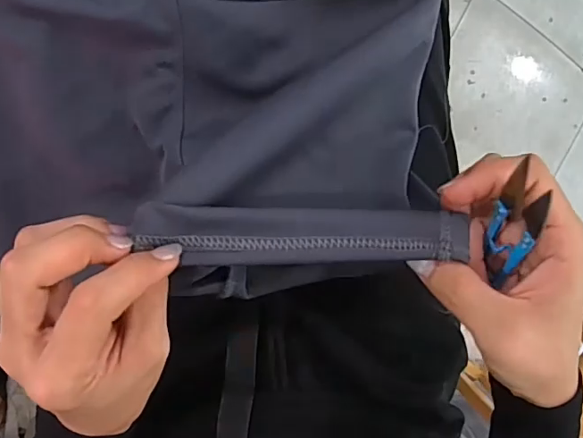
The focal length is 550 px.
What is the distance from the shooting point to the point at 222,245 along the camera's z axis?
10.11 inches

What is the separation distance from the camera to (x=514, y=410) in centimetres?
32.2

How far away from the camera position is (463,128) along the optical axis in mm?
1212

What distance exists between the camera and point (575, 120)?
4.002ft

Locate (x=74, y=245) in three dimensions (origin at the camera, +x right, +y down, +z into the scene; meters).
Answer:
(-0.092, 0.010, 0.221)

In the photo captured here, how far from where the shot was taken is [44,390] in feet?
0.715

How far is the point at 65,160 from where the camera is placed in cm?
34.1

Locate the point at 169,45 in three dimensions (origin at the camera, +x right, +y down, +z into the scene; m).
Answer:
(-0.069, -0.104, 0.310)

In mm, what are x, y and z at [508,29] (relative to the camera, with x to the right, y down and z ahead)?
(501, -435, 1133)

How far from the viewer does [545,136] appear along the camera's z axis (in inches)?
48.18

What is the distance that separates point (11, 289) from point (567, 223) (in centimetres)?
26.6

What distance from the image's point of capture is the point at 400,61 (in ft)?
0.997

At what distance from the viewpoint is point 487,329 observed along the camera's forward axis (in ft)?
0.867
